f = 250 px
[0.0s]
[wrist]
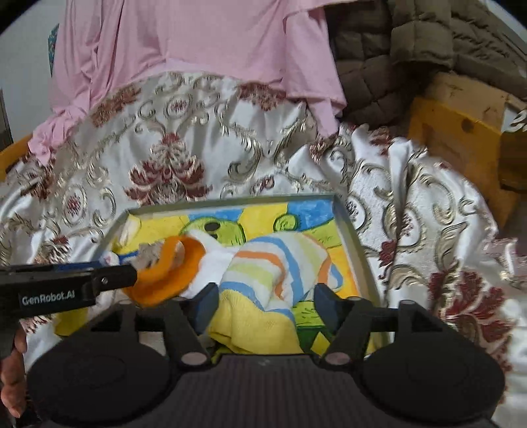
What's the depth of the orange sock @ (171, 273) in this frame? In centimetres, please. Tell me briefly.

Looks like 23.0 cm.

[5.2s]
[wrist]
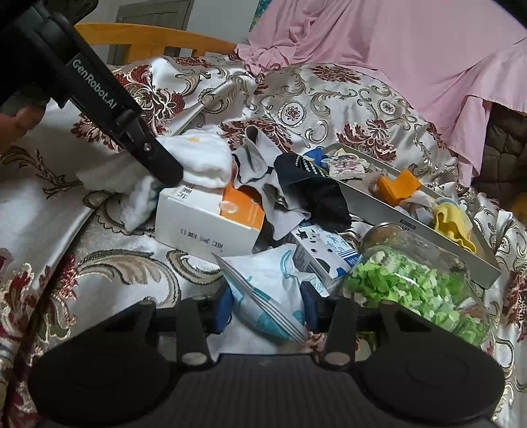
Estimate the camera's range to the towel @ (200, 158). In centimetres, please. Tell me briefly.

Maybe 17.4 cm.

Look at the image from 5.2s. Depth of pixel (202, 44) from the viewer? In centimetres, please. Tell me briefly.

Roughly 60.6 cm from the viewpoint.

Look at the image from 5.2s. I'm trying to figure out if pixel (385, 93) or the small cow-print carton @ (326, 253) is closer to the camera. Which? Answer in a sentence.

The small cow-print carton @ (326, 253) sits closer.

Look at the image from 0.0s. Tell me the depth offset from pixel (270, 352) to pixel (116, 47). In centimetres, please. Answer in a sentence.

Pixel (116, 47) sits 43.1 cm further back.

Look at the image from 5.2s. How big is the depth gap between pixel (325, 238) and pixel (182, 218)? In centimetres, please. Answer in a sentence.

The gap is 6.1 cm.

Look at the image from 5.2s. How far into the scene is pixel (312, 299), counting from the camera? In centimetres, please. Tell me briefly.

Around 11.1 cm.

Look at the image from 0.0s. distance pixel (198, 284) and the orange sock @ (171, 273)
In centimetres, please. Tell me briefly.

Around 3.1 cm, point to point.

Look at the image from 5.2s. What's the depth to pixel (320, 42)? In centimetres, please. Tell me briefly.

Depth: 83.5 cm.

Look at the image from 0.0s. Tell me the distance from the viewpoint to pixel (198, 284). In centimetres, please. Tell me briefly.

Around 22.6 cm.

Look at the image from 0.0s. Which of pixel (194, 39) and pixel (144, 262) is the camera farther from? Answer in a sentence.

I'd go with pixel (194, 39).

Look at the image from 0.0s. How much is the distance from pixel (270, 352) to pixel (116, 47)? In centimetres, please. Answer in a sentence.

I'd say 105.8 cm.

